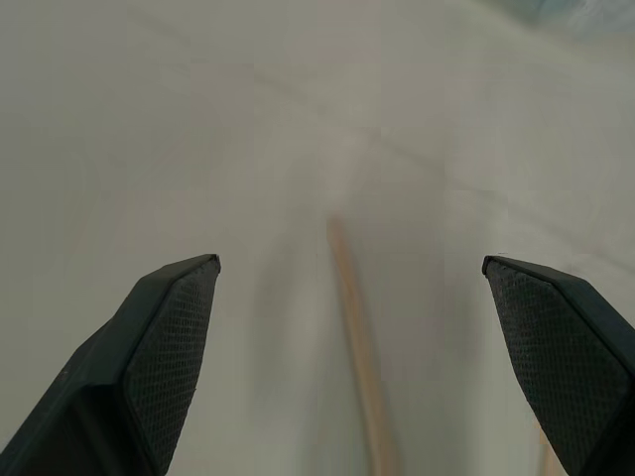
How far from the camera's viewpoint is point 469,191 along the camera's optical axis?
0.25 metres

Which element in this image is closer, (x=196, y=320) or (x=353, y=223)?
(x=196, y=320)

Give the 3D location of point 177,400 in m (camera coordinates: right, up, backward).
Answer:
(-0.026, -0.030, -0.073)

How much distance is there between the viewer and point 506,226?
0.24 meters

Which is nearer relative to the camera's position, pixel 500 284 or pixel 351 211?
pixel 500 284

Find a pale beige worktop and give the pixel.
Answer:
[247,139]

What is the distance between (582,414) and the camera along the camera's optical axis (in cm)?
6.5

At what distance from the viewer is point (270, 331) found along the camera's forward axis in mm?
186

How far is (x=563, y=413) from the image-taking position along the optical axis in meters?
0.07

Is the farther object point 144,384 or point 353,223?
point 353,223

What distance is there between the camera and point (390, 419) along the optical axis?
0.18 meters

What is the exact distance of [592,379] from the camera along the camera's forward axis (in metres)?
0.06

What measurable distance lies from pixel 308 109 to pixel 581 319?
21.0 centimetres

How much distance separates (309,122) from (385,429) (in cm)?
17.6

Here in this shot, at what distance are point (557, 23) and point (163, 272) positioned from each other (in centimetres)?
35.0

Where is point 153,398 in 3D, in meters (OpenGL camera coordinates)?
(-0.027, -0.026, -0.064)

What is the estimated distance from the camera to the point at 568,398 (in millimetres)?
69

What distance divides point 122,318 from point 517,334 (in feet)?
0.27
